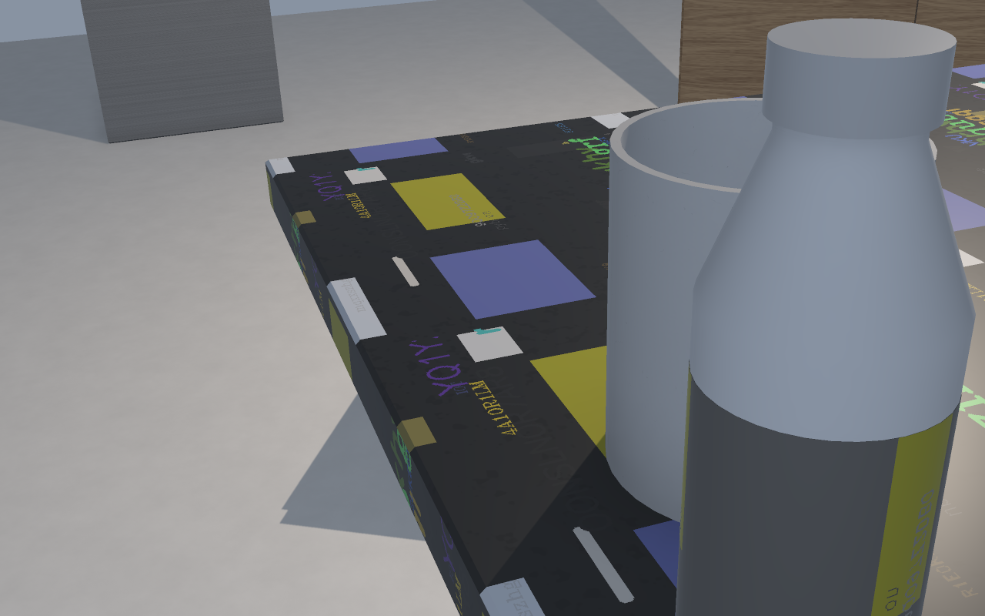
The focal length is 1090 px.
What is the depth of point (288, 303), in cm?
201.7
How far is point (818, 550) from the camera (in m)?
0.198
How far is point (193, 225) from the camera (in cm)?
239.2
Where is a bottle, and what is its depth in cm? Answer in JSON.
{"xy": [828, 339], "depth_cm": 18.1}
